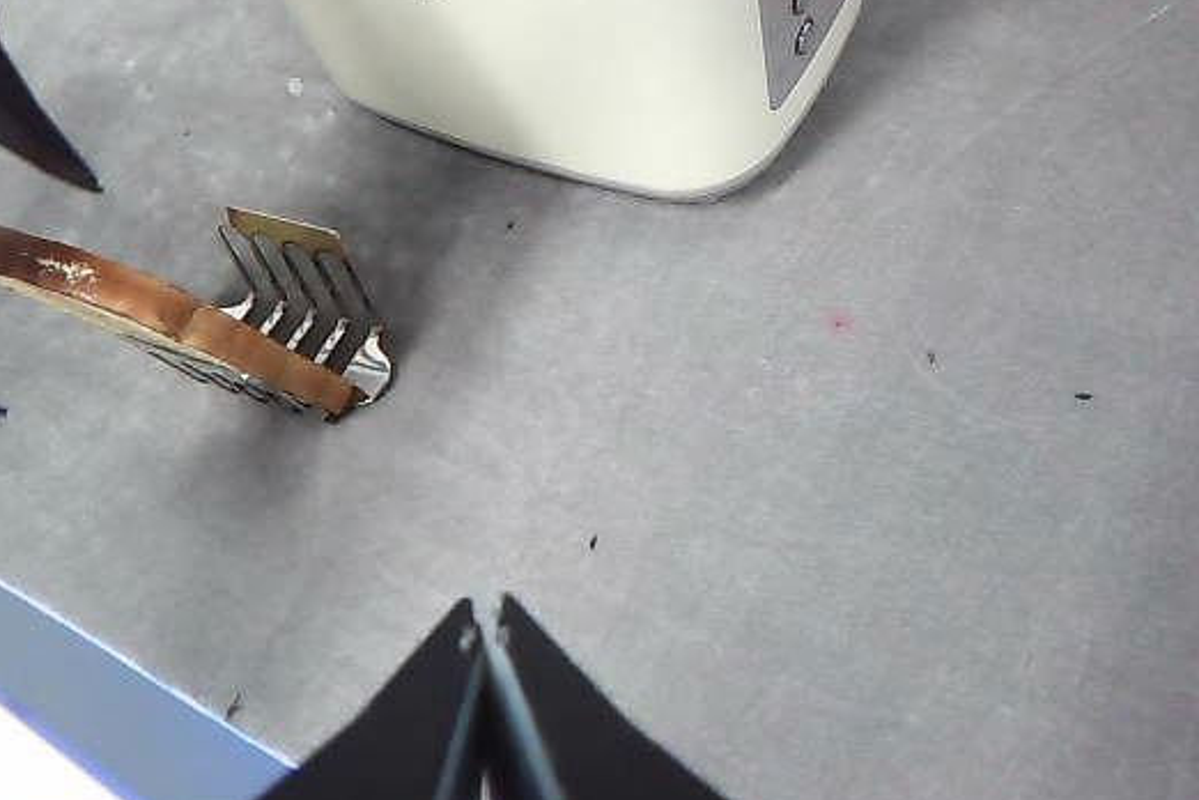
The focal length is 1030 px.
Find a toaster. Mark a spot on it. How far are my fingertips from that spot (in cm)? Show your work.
Where the fingertips would meet: pixel (495, 673), depth ~ 12.3 cm
Toaster: pixel (639, 35), depth ~ 36.5 cm
Ahead = object depth - fingertip depth = 36.5 - 12.3 = 24.2 cm
Right of the fingertips ~ 5.3 cm
Down from the fingertips ~ -16.6 cm
Straight-line distance = sqrt(ahead**2 + right**2 + down**2) = sqrt(24.2**2 + 5.3**2 + (-16.6)**2) = 29.8 cm
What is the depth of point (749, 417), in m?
0.411
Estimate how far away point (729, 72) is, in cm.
38.5
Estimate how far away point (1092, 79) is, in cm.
42.8
